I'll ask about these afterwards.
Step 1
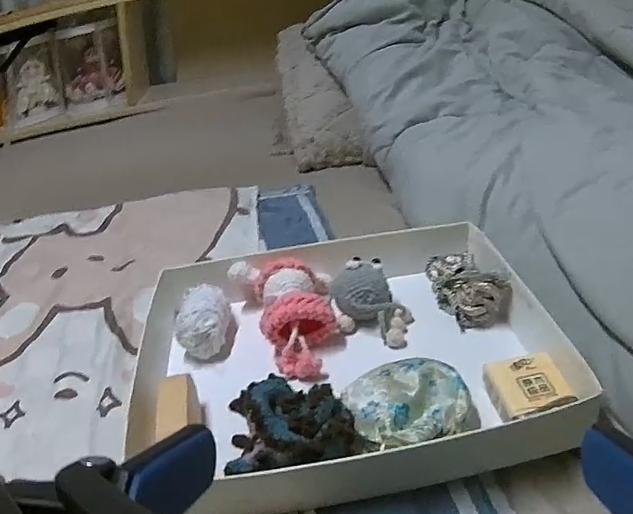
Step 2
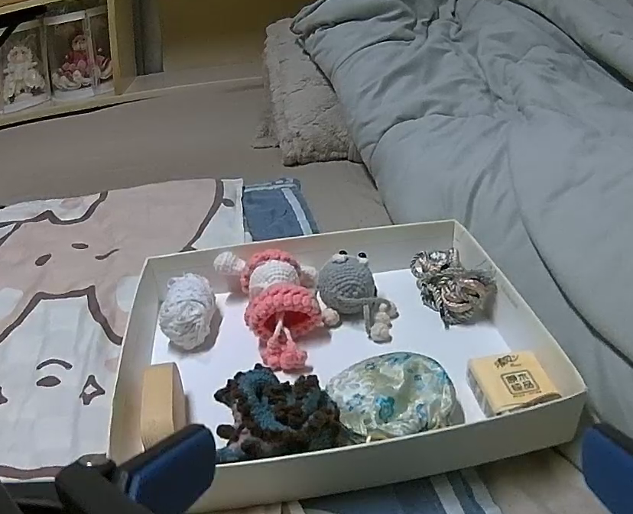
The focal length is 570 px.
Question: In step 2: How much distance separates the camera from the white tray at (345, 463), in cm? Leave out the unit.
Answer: 32.6

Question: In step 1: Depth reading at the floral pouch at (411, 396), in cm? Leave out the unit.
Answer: 37.9

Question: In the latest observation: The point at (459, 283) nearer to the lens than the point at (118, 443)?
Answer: no

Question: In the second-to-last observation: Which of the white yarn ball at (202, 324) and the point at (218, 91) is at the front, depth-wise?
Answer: white yarn ball at (202, 324)

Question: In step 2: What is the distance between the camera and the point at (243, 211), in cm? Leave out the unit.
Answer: 71.7

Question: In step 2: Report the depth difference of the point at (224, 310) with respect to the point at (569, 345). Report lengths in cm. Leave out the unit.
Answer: 14.2

